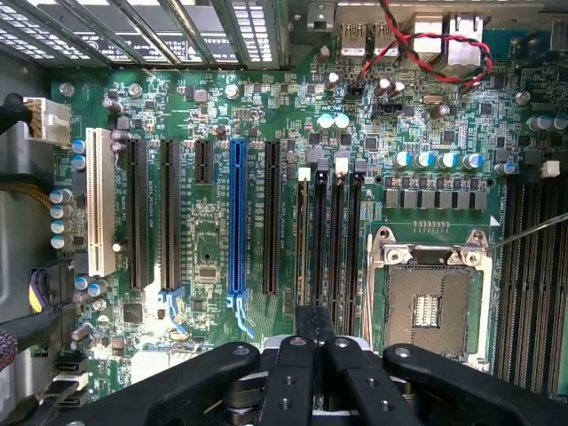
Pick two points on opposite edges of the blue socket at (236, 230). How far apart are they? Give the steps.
True span ≈ 9.1 cm
Edges: (236, 296), (238, 139)
Span in pixels = √((238 - 236)² + (296 - 139)²) = 157 px
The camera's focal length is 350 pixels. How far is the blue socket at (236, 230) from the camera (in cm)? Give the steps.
Depth = focal length × true span / span in pixels = 350 × 9.1 / 157 = 20.3 cm
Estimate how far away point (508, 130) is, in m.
0.20
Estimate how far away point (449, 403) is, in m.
0.09
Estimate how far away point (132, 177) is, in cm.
20.1
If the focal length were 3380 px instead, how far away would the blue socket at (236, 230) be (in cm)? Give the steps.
Depth = focal length × true span / span in pixels = 3380 × 9.1 / 157 = 195.9 cm
